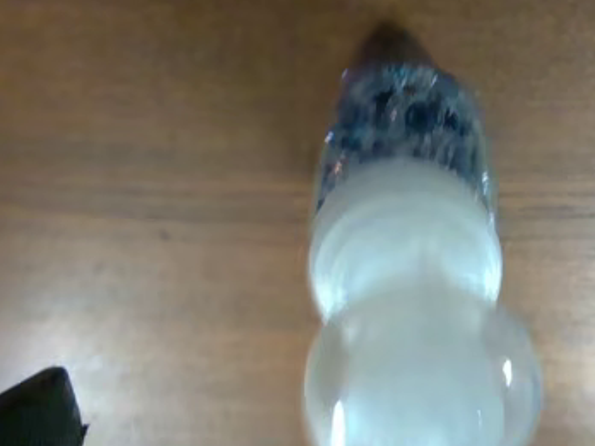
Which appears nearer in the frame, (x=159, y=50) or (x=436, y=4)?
(x=436, y=4)

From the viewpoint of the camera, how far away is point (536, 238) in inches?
9.45

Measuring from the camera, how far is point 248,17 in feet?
0.724

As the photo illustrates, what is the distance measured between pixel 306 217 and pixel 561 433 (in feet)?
0.573

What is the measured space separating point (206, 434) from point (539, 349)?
0.178 meters

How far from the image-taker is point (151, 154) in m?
0.248

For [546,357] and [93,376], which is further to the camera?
[93,376]

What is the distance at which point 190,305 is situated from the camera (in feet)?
0.902

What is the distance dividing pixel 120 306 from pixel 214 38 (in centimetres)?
13.7

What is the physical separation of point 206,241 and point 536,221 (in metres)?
0.149

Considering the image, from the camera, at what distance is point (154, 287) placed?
0.897ft

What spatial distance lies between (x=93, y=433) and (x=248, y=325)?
0.113m

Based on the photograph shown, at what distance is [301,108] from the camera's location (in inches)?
9.12

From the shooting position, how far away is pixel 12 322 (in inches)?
11.45

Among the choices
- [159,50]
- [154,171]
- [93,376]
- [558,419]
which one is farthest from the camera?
[93,376]

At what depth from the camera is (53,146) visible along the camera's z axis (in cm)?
25.2

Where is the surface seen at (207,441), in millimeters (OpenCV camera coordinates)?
(-47, 117, 307)

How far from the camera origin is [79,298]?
281 millimetres

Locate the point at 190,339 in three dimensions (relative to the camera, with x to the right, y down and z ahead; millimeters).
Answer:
(-52, 57, 282)

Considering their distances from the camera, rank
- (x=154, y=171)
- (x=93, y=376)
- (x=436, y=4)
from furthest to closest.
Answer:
(x=93, y=376)
(x=154, y=171)
(x=436, y=4)

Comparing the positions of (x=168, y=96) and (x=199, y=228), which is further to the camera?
(x=199, y=228)

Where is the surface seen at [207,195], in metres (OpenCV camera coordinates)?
(-0.039, -0.012, 0.252)

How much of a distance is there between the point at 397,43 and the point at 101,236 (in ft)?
0.523
